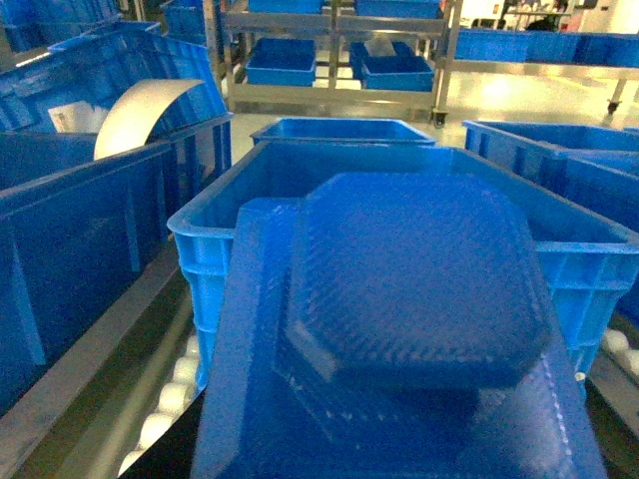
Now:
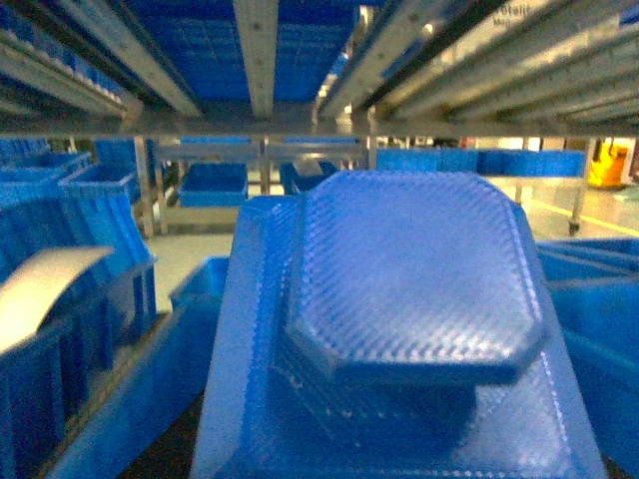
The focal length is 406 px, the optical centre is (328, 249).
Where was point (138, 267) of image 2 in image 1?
[217, 118]
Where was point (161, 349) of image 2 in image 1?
[251, 162]
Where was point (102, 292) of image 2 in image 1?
[190, 131]
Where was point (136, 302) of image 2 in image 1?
[215, 154]
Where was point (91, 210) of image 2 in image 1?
[177, 53]
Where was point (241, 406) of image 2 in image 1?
moved
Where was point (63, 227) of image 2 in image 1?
[157, 63]
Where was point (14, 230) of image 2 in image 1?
[117, 58]
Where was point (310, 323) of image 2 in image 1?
moved
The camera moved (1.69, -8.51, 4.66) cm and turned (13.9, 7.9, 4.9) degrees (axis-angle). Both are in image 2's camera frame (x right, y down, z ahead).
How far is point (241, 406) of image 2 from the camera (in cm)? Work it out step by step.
Same point in image 1: it moved, so can't triangulate
Estimated depth ≈ 7.7 cm
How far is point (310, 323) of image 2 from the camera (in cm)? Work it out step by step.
Same point in image 1: it moved, so can't triangulate
Estimated depth ≈ 7.4 cm
